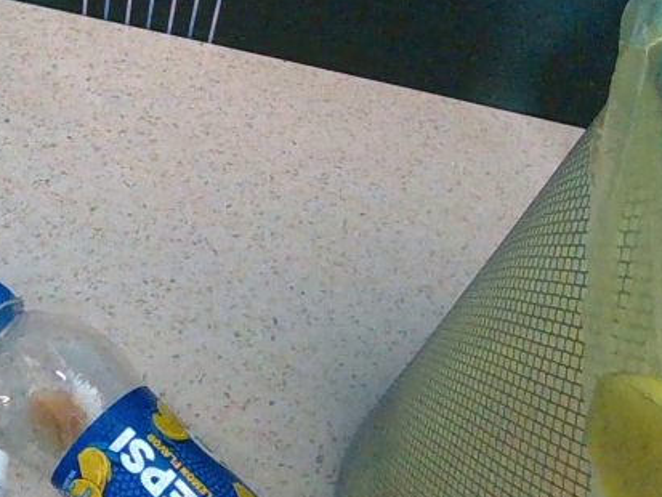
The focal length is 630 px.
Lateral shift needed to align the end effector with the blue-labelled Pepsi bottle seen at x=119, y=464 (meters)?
0.066 m left

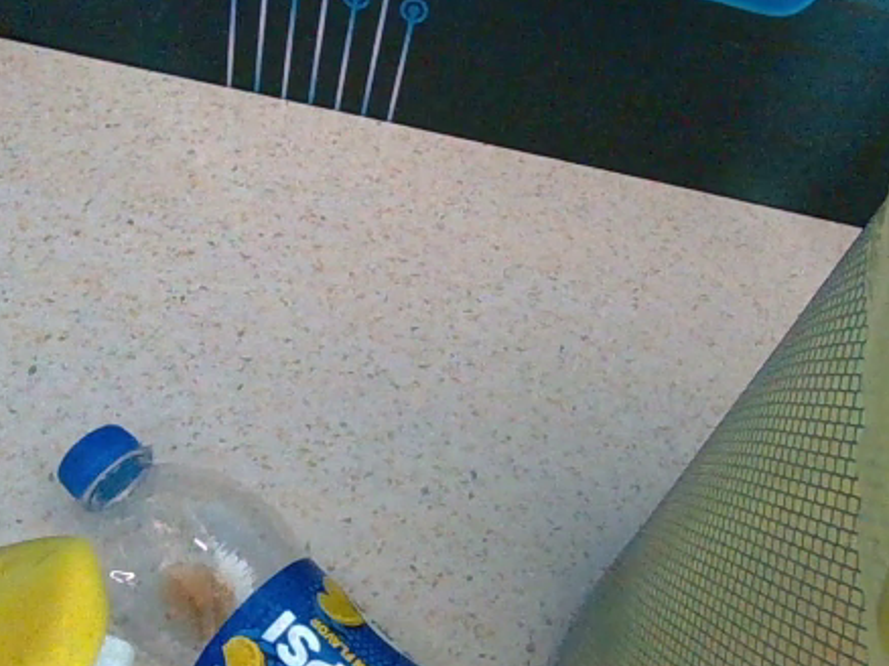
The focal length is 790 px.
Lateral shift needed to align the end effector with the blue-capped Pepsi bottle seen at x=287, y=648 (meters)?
0.066 m left

